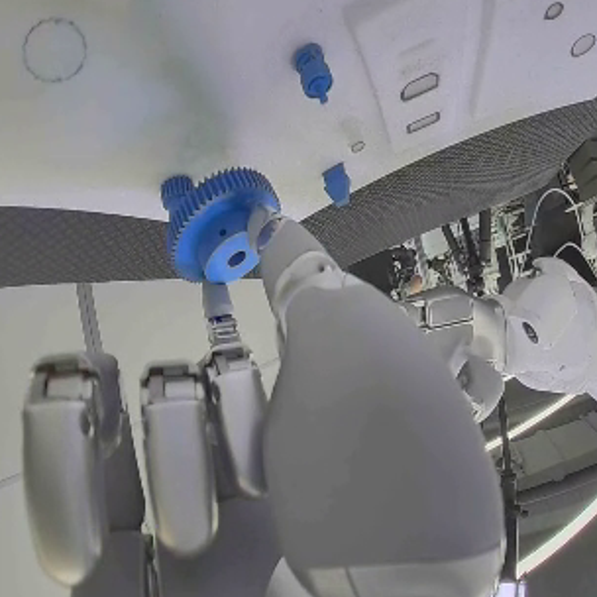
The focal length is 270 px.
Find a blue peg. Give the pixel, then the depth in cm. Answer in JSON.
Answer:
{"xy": [309, 67], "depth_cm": 10.1}

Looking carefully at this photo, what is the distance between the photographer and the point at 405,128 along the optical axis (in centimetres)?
16.9

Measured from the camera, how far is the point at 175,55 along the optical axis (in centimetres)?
8.1

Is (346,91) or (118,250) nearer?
(346,91)

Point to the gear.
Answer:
(220, 228)

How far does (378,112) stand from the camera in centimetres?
15.1

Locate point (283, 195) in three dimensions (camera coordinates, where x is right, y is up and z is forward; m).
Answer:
(-0.012, 0.071, 0.223)

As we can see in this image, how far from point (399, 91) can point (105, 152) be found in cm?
16.0

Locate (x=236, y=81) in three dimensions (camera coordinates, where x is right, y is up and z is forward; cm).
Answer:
(-2.7, 7.9, 10.5)

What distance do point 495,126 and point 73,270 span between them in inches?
15.42

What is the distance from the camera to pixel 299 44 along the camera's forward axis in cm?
9.6

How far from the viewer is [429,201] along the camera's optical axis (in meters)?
0.360

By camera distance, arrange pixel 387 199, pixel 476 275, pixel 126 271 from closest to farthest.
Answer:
pixel 126 271, pixel 387 199, pixel 476 275

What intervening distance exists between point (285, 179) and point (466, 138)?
17.1 centimetres

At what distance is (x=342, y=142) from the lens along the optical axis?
0.175 meters

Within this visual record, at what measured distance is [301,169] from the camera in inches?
7.69

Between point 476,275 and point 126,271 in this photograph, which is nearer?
point 126,271

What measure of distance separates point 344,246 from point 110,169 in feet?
1.312

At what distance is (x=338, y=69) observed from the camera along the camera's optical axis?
0.114 metres
